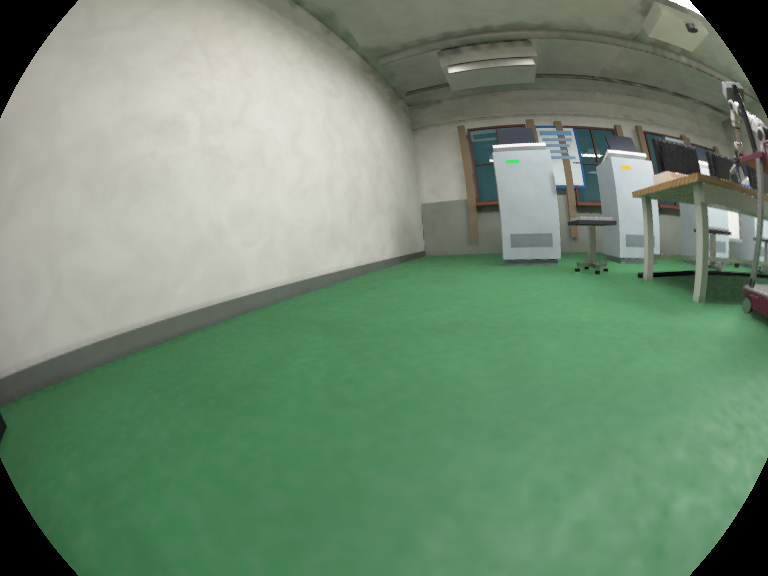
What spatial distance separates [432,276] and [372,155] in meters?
2.16

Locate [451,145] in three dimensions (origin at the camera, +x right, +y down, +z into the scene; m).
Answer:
(1.465, -3.092, 4.761)

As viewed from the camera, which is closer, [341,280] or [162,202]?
[162,202]

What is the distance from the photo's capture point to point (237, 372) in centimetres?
74.5

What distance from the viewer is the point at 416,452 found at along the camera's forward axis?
396 millimetres

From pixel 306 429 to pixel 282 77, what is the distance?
2.80 m

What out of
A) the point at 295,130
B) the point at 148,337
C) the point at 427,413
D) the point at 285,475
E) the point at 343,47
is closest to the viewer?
the point at 285,475

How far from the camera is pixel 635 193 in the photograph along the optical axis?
125.1cm

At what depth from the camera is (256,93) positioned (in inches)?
59.84

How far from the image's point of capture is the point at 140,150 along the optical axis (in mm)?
826

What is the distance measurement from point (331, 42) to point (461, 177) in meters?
3.65

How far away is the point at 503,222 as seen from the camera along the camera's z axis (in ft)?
8.71

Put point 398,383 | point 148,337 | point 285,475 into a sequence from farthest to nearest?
point 148,337 > point 398,383 > point 285,475

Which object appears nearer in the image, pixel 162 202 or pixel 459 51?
pixel 162 202

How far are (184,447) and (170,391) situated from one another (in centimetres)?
33.9

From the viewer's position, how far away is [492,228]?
4.70 meters

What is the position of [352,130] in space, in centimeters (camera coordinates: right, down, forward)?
(-41.7, -208.6, 288.9)

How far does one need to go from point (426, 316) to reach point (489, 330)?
1.155 ft

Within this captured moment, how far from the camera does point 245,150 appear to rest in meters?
1.55

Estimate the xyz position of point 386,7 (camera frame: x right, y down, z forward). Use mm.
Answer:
(33, -3682, 1835)

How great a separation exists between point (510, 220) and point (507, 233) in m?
0.16

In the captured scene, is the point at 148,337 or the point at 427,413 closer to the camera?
the point at 427,413

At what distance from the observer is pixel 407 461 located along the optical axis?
0.38m
